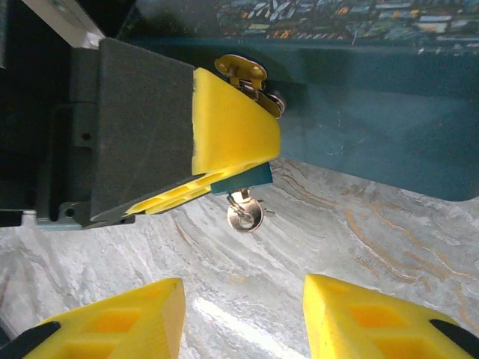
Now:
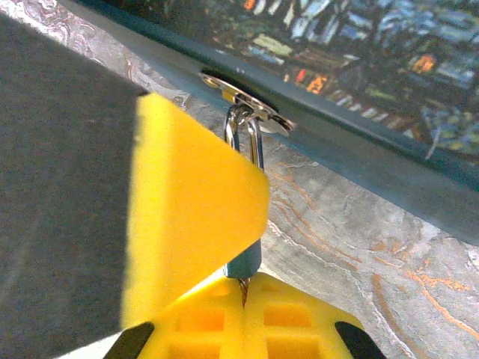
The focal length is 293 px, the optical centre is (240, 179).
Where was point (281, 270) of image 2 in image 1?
[290, 217]
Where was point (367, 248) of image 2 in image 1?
[340, 194]
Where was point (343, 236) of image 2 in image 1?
[325, 190]
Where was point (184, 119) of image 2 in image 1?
moved
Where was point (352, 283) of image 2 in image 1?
[334, 217]
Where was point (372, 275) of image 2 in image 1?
[345, 210]
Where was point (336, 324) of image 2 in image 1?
on the gripper
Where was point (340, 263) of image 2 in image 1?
[325, 206]
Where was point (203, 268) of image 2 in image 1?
moved
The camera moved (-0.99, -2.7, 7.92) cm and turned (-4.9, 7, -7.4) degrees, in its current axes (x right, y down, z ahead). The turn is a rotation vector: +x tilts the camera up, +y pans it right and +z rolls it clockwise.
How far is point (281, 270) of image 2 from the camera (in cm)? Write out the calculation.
In image 1: (290, 217)
Lens distortion: small
Without the rotation = (290, 217) rotated by (4.9, -7, 7.4) degrees = (250, 195)
Parallax in y = 195 - 270 = -75 px
Pixels from centre = 195 - 179 = 16 px
Depth = (focal length * move down - pixels from centre * move ahead) / parallax = (293 * (-2.7) - 16 * 7.92) / (-75) = (-791.1 - 126.72) / (-75) = -917.82 / (-75) = 12.2 cm
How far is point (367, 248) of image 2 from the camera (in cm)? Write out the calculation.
In image 1: (340, 194)
Lens distortion: small
Without the rotation = (340, 194) rotated by (4.9, -7, 7.4) degrees = (300, 179)
Parallax in y = 179 - 248 = -69 px
Pixels from centre = 179 - 179 = 0 px
Depth = (focal length * move down - pixels from centre * move ahead) / parallax = (293 * (-2.7) - 0 * 7.92) / (-69) = (-791.1 - 0) / (-69) = -791.1 / (-69) = 11.5 cm
